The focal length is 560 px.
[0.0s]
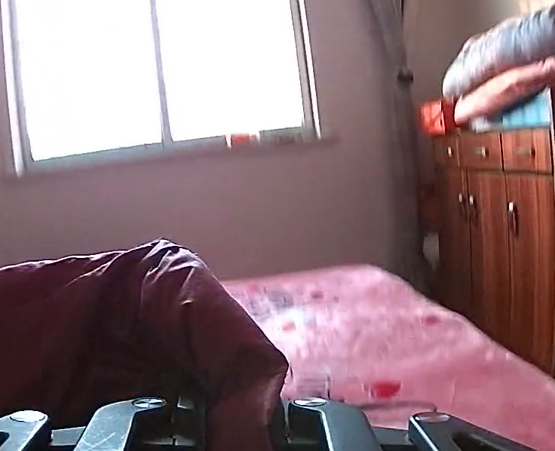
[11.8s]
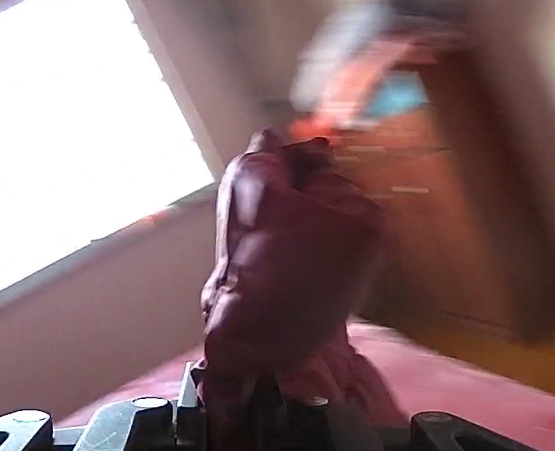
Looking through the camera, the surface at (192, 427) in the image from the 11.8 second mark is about 0.10 m away.
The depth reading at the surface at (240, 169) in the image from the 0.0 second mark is 2.58 m.
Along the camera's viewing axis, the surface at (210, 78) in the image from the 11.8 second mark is 2.50 m out.
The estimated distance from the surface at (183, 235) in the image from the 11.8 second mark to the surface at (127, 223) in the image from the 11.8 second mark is 0.26 m.
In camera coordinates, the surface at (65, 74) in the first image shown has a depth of 2.46 m.
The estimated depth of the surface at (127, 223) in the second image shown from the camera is 2.50 m.
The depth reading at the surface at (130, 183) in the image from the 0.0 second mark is 2.50 m.
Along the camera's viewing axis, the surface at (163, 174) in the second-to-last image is 2.53 m out.
